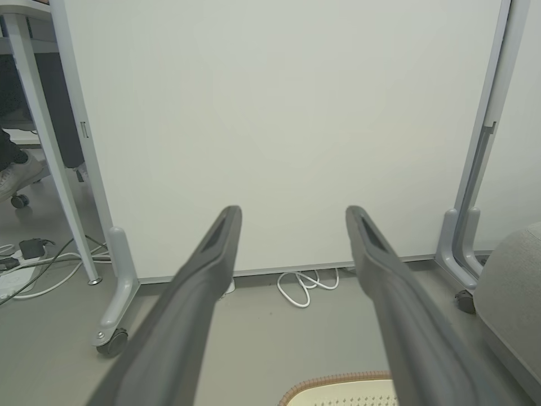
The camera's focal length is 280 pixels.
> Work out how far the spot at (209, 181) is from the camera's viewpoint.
73.3 cm.
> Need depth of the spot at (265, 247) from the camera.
82.4 cm.
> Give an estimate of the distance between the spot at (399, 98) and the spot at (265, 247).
54.9 cm.
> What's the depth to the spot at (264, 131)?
68.3 cm.
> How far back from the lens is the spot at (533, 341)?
43.8 cm.
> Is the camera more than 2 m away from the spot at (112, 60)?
Nope.
